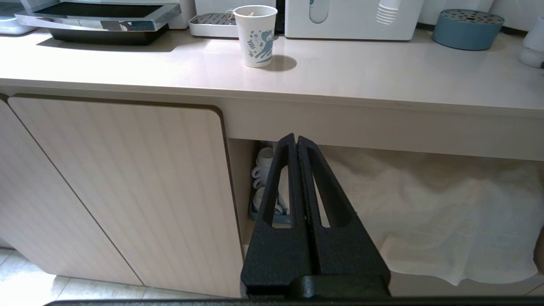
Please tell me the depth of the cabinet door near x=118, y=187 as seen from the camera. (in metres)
The camera is 0.653 metres from the cabinet door near x=118, y=187.
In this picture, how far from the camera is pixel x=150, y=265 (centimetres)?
Approximately 93.1 centimetres.
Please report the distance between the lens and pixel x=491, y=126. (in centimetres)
Somewhere near 44.0 centimetres.
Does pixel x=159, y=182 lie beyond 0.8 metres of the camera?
no
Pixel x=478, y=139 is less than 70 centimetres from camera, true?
yes
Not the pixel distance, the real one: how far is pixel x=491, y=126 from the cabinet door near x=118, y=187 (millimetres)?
Around 753 millimetres.
